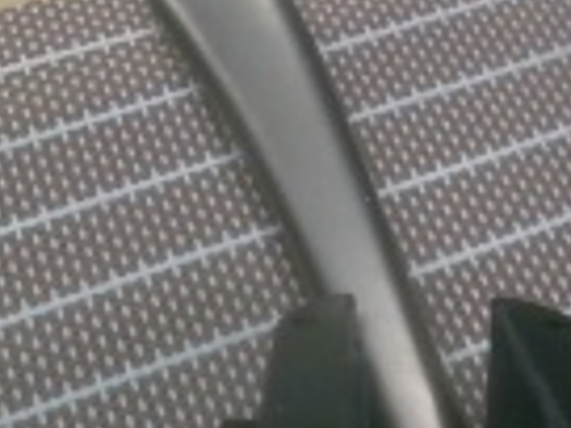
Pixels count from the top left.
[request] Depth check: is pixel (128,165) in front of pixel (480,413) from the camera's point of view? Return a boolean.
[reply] False
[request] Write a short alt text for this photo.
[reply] Close-up of a metal utensil near dark gripper fingers
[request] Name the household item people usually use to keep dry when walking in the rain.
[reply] An umbrella
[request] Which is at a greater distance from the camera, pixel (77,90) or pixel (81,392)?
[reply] pixel (77,90)
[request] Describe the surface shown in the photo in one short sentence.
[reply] It is a brownish woven-looking surface with small pale flecks and light stripes.
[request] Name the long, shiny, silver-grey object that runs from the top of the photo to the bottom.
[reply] A metal utensil, likely its handle
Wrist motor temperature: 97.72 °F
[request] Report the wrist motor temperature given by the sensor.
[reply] 97.72 °F
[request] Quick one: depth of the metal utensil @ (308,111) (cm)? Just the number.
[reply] 11.3
